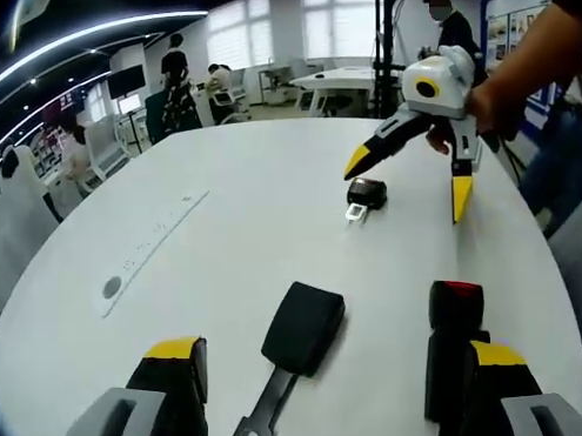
Between the spot at x=310, y=218 and the spot at x=323, y=13, how much farther out is the latter?
1: 249.6 centimeters 2: 44.6 centimeters 3: 79.2 centimeters 4: 140.5 centimeters
Answer:
1: 249.6 centimeters
Between the spot at x=338, y=181 and the spot at x=192, y=99, how much farther out is the latter?
1: 1768.0 centimeters 2: 194.3 centimeters 3: 405.6 centimeters 4: 846.8 centimeters
Answer:
2: 194.3 centimeters
Between the spot at x=151, y=363 and the spot at x=205, y=175, how much farther out is the latter?
1: 67.4 centimeters 2: 28.5 centimeters 3: 103.7 centimeters 4: 43.8 centimeters
Answer:
4: 43.8 centimeters
